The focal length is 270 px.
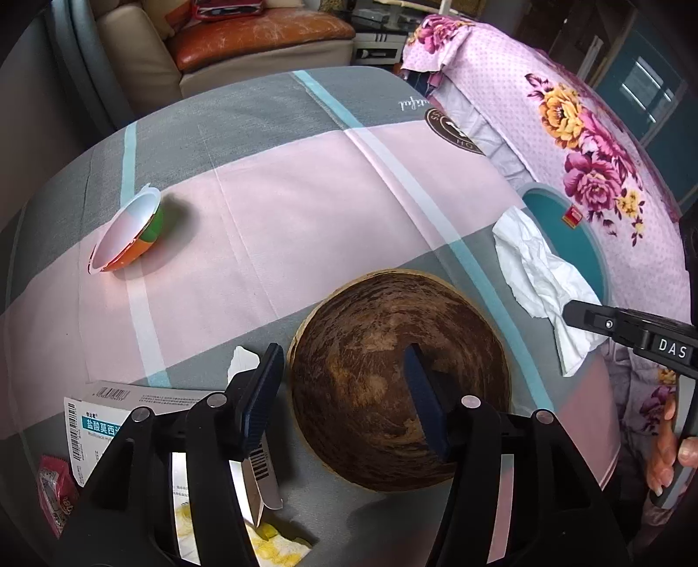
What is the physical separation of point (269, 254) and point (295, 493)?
5.48 inches

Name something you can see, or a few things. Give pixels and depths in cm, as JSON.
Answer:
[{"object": "coconut half-shell", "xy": [393, 375], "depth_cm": 13.2}]

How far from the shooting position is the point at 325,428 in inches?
4.49

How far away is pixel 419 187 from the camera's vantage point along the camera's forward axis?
7.55 inches

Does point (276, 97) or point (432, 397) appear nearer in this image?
point (432, 397)

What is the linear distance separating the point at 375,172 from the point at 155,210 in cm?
15.8

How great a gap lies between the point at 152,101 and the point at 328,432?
37.00 inches

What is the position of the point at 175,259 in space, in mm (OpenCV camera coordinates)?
(-107, -16, 149)

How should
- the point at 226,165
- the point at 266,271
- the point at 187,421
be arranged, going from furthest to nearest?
the point at 226,165, the point at 266,271, the point at 187,421

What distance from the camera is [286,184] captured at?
0.179 meters

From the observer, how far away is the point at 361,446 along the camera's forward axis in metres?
0.114

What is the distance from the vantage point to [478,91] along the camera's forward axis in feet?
1.341

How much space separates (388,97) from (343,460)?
0.326 metres

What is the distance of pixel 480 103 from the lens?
42.4cm

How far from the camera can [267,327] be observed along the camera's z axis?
5.57 inches

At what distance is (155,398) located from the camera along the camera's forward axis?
0.108 meters

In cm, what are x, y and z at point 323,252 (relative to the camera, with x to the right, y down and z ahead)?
(-1.1, -1.9, 16.2)

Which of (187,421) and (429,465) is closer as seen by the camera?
(187,421)
